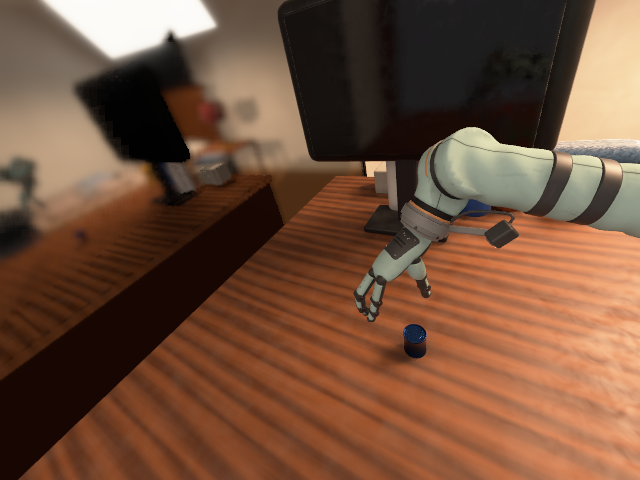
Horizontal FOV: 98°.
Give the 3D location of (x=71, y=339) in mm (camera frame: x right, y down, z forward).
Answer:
(-661, 265, 736)

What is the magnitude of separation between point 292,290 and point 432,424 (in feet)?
1.471

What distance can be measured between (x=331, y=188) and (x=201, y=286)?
0.691 metres

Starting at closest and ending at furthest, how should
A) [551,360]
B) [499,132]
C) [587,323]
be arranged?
[551,360] → [587,323] → [499,132]

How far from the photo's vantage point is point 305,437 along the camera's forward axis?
18.78 inches

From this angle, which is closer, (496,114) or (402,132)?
(496,114)

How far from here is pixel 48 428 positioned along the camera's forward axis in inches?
28.37

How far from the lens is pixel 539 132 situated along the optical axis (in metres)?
0.591

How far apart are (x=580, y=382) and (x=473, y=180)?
1.417 ft

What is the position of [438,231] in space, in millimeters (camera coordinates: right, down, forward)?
(141, -10, 330)

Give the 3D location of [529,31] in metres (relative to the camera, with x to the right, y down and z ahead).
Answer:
(0.380, -0.378, 0.502)

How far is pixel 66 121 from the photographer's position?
668 millimetres

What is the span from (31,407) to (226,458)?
1.950 feet

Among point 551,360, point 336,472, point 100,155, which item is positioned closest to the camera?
point 336,472

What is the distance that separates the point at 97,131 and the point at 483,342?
40.99 inches

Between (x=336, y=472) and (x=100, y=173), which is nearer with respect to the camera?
(x=336, y=472)

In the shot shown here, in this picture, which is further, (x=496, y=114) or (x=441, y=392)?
(x=496, y=114)

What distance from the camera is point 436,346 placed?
56.1 centimetres

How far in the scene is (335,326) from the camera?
65.1cm

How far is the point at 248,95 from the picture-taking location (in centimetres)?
112.4

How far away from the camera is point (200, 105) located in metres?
0.954

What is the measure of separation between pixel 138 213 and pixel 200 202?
0.213 metres

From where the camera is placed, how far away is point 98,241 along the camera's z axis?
2.484 feet
